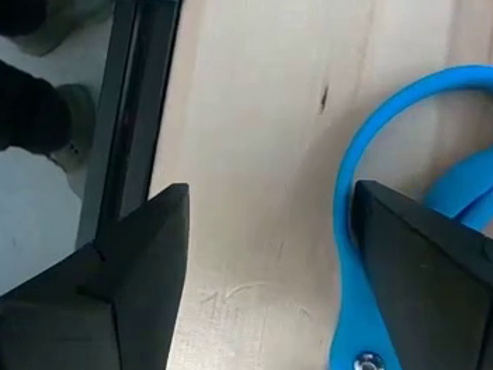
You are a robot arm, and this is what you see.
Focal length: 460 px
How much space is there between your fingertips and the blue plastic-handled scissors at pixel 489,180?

approx. 45 millimeters

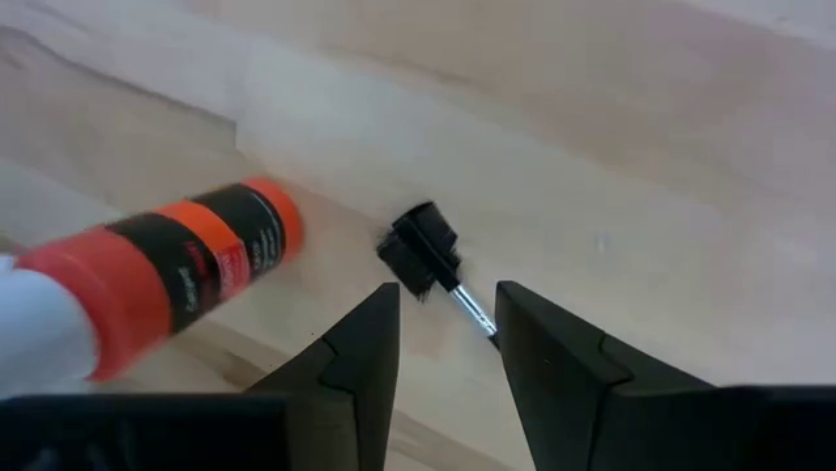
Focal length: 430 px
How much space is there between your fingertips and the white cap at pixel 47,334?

approx. 86 millimeters

